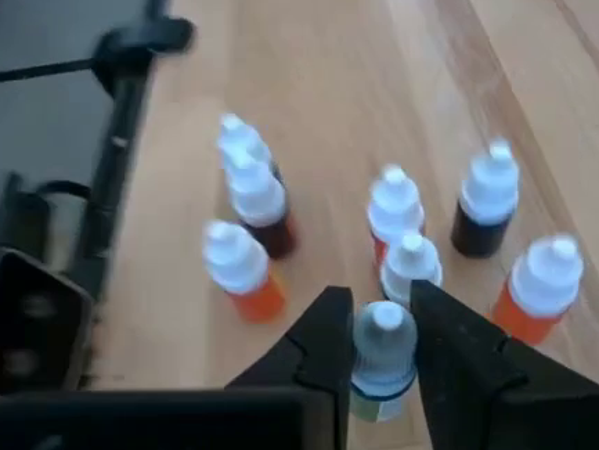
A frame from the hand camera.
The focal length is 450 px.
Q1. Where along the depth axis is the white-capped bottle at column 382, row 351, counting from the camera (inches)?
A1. roughly 4 inches

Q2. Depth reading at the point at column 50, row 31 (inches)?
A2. roughly 76 inches

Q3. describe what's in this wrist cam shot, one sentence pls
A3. A black gripper is closed around a small white-topped bottle above a wooden table, with several more small white-topped bottles with orange, red or dark bodies standing around it.

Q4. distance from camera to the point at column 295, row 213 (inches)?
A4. roughly 7 inches

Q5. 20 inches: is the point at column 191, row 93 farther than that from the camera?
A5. no

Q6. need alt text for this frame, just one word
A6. Bottles

